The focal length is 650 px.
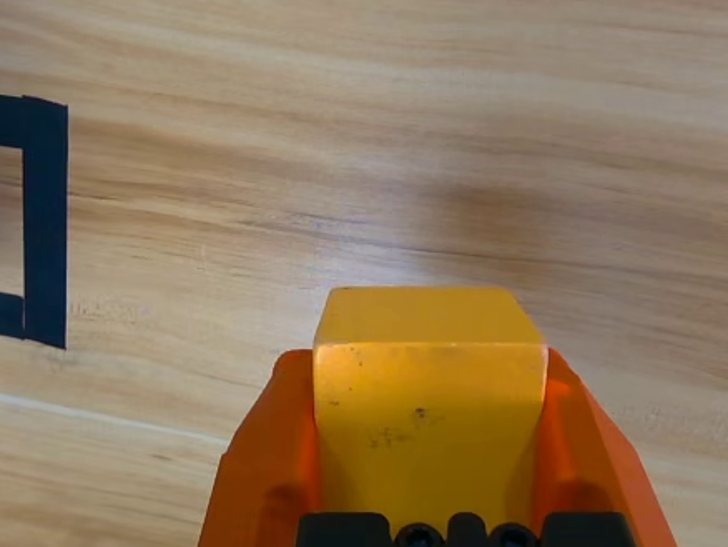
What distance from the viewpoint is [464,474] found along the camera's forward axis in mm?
118

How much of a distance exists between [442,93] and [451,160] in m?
0.023

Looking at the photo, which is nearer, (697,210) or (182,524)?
(697,210)

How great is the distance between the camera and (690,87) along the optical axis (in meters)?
0.224

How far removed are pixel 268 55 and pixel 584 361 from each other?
0.165 metres

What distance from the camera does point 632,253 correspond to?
0.237m

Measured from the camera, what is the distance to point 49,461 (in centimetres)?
30.1

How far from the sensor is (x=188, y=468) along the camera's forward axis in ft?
0.944

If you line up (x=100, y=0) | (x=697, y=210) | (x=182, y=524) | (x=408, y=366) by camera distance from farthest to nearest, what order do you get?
(x=182, y=524)
(x=100, y=0)
(x=697, y=210)
(x=408, y=366)

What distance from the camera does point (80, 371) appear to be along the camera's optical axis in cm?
28.8

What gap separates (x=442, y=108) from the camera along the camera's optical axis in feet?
0.788

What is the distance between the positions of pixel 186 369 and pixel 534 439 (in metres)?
0.195

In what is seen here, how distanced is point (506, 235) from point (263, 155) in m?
0.097

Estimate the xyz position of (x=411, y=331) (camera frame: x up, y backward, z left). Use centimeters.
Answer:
(-1.1, -11.8, -0.9)

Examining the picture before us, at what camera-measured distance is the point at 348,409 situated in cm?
11.6

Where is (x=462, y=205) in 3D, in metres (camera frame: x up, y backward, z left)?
(0.025, -0.245, -0.037)
